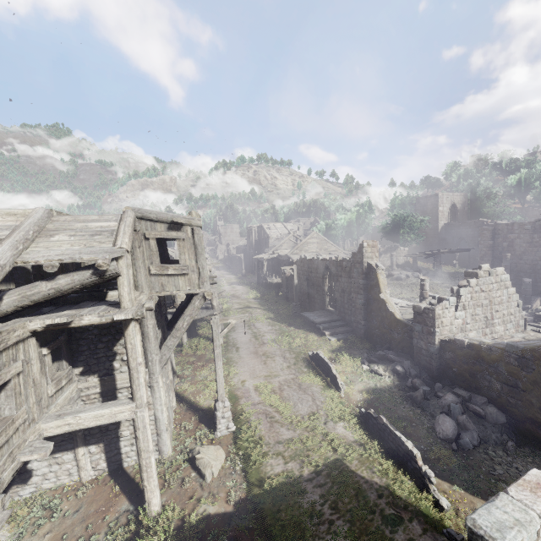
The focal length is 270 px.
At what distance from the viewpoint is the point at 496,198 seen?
141 feet

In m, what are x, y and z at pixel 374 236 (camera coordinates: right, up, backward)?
(20.78, 6.87, -54.28)

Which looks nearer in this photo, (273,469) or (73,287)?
(73,287)

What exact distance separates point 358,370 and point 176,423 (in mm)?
9780

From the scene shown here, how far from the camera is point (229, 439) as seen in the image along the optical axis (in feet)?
35.6

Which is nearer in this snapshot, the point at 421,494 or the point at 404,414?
the point at 421,494

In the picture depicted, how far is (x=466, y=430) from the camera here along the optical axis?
1053 centimetres

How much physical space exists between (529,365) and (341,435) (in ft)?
24.6

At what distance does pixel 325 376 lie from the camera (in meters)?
14.7

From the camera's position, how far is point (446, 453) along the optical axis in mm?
9742

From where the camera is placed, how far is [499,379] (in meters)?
11.1

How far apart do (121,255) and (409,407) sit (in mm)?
13216

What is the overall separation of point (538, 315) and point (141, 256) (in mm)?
22829

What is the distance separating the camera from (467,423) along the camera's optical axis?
10.6m

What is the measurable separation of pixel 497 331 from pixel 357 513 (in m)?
13.4

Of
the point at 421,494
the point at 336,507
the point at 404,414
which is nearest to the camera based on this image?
the point at 336,507

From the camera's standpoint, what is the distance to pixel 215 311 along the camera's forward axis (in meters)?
18.9

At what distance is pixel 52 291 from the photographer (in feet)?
22.6

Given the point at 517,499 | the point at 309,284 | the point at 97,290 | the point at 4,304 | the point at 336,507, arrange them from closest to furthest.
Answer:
the point at 517,499
the point at 4,304
the point at 336,507
the point at 97,290
the point at 309,284

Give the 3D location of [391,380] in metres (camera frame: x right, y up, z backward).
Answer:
(6.30, -5.73, -14.05)

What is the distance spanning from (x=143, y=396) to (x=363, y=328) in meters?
14.9

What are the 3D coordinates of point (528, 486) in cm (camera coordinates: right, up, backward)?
(301, -252, -315)

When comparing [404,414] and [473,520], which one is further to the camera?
[404,414]
